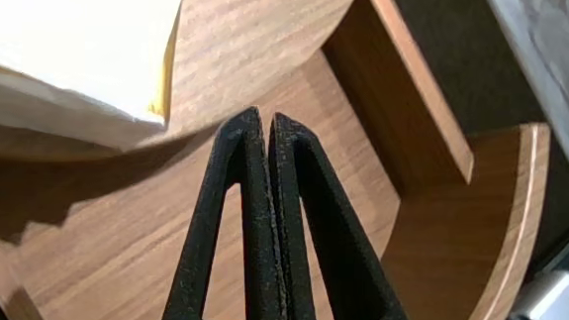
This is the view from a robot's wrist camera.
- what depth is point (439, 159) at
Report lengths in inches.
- 16.1 inches
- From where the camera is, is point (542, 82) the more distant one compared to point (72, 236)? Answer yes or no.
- yes
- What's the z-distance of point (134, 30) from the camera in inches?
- 5.9 inches
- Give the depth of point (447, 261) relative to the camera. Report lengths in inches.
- 15.0 inches
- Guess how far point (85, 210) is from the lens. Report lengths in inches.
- 13.9 inches
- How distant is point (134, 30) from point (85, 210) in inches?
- 8.8 inches
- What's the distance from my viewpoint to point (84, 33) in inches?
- 5.8 inches
